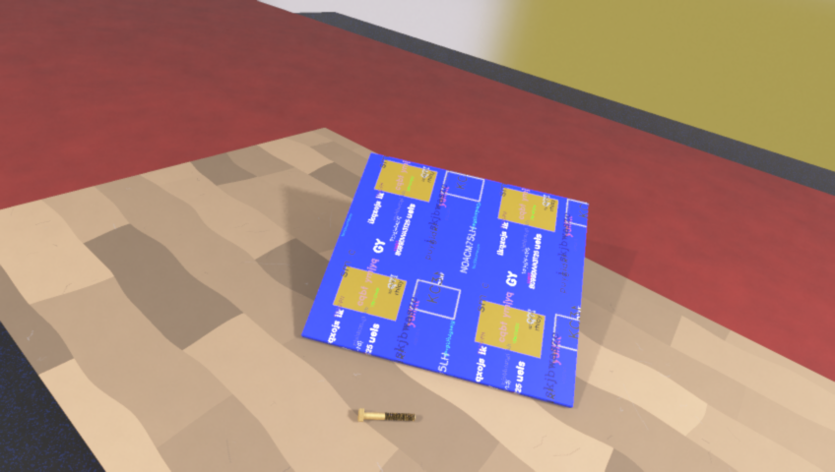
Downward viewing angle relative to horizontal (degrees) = 34
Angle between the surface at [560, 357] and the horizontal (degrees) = 28
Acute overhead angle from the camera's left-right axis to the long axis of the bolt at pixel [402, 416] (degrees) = 3
